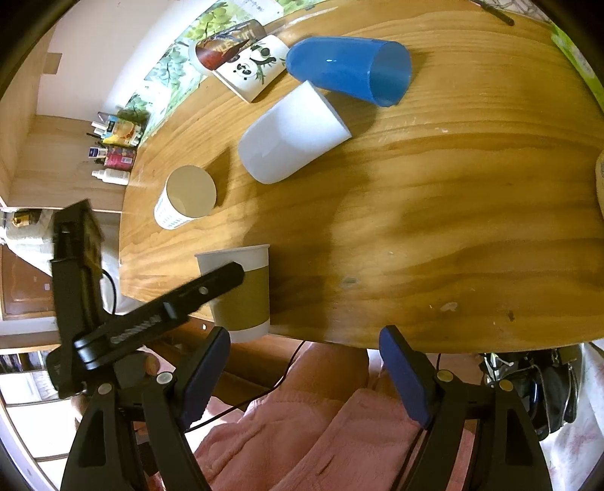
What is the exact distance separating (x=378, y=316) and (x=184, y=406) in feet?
0.49

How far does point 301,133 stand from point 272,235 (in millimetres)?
103

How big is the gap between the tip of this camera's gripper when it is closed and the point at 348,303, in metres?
0.07

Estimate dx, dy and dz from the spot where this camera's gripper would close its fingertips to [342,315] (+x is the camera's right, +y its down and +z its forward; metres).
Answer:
(0.030, 0.004, 0.061)

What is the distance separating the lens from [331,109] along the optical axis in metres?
0.14

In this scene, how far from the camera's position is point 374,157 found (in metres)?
0.17

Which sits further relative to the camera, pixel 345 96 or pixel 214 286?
pixel 345 96

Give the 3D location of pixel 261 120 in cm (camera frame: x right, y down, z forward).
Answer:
(-3.7, -12.5, 16.7)

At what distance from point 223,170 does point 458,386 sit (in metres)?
0.31

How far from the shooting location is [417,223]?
15.7 centimetres

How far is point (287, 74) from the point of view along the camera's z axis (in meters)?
0.21

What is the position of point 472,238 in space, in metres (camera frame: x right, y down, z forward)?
(0.121, -0.020, 0.135)

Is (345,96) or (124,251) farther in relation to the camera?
(124,251)

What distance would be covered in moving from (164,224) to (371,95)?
0.952 feet

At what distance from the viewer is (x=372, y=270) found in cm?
17.7

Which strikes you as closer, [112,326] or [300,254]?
[112,326]

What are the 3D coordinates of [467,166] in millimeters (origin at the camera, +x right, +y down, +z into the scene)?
(123, -76, 132)

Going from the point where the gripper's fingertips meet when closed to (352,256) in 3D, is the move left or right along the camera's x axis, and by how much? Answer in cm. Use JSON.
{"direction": "right", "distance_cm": 3.7}

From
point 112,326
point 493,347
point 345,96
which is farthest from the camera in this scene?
point 345,96

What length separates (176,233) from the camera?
0.33m

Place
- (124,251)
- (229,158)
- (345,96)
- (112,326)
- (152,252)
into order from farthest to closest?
(124,251) > (152,252) > (229,158) > (345,96) > (112,326)

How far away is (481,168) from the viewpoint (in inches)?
4.97

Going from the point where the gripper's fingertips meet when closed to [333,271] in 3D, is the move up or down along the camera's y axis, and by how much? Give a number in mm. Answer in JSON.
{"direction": "up", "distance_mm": 32}

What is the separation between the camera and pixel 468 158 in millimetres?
131

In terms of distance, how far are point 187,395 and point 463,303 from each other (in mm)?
175

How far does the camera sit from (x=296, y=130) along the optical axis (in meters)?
0.15

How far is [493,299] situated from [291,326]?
0.18 m
